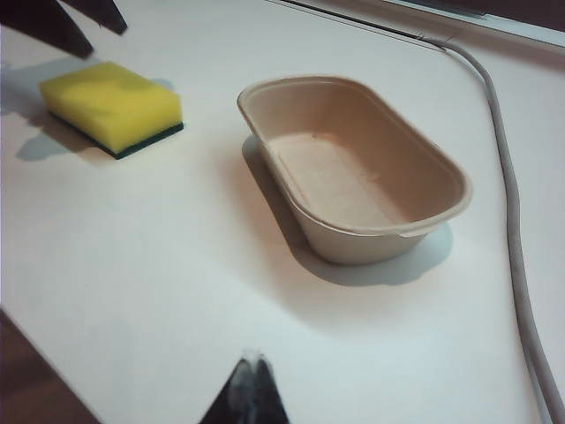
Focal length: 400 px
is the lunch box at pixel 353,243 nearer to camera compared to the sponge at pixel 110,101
yes
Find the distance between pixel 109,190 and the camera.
291 mm
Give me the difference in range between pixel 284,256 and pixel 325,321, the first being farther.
34 mm
